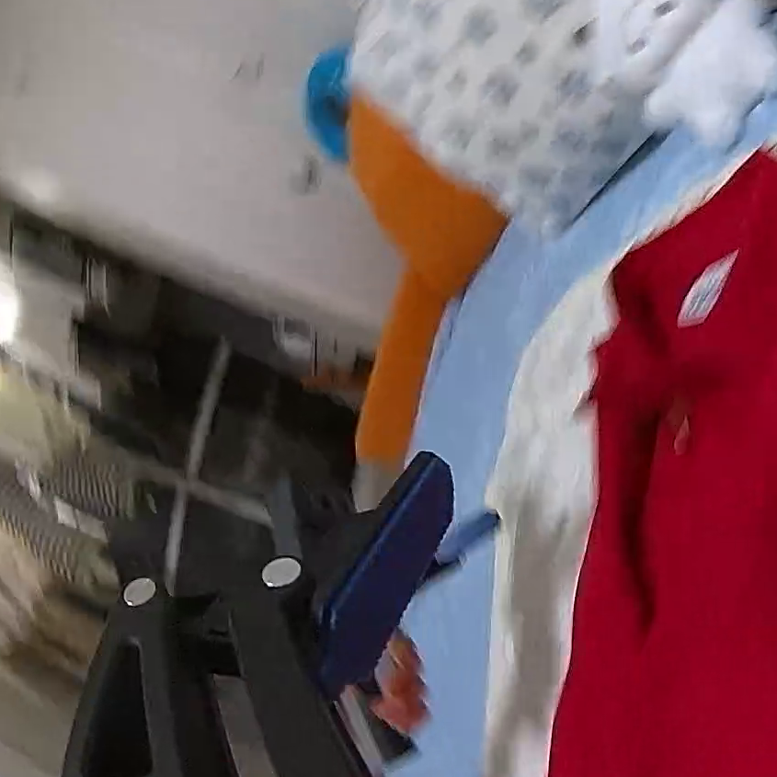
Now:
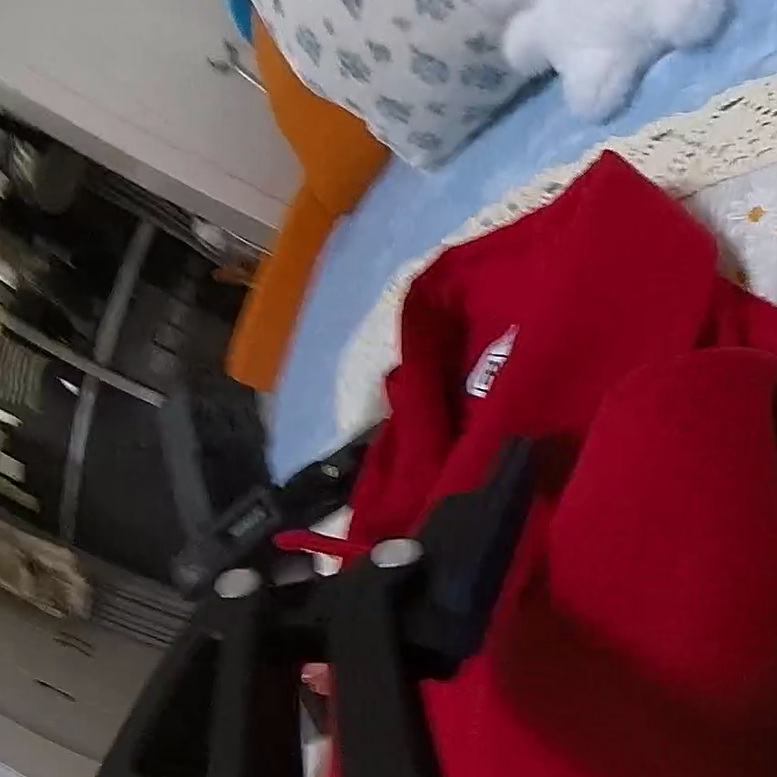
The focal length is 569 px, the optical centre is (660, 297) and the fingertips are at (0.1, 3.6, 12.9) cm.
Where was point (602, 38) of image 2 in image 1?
[718, 98]
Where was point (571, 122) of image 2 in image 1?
[702, 156]
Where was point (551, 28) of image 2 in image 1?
[680, 97]
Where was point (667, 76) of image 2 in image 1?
[763, 115]
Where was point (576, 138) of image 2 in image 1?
[708, 165]
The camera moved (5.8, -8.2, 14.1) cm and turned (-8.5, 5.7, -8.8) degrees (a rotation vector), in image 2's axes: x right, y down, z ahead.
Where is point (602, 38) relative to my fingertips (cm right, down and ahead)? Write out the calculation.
In image 1: (718, 98)
Lens distortion: too large to triangulate
Depth ~ 23.9 cm
Right of the camera ~ -2.6 cm
Down from the camera ~ -11.8 cm
Offset = (right, down, depth) - fingertips = (-2.6, -11.8, 23.9) - (0.1, 3.6, 12.9) = (-2.7, -15.4, 11.0) cm
Would closing now pinch that exact spot? no
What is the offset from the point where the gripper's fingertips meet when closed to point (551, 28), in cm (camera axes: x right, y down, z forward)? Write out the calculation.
In image 1: (680, 97)
Lens distortion: too large to triangulate
Depth ~ 24.9 cm
Right of the camera ~ -5.2 cm
Down from the camera ~ -13.0 cm
Offset = (right, down, depth) - fingertips = (-5.2, -13.0, 24.9) - (0.1, 3.6, 12.9) = (-5.3, -16.6, 12.0) cm
Would closing now pinch that exact spot? no
